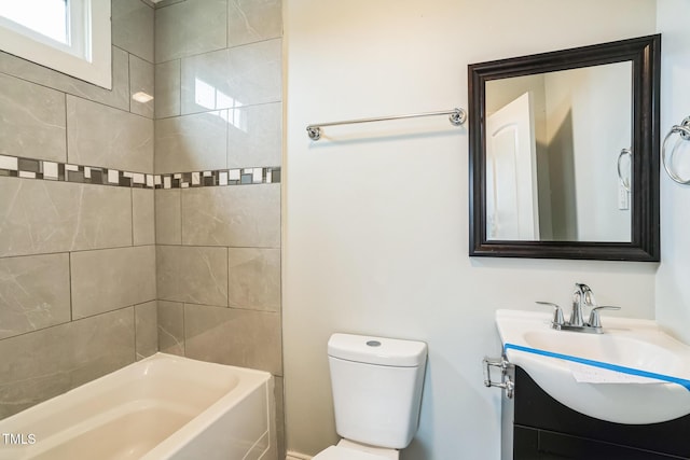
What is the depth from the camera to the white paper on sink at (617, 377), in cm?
81.8
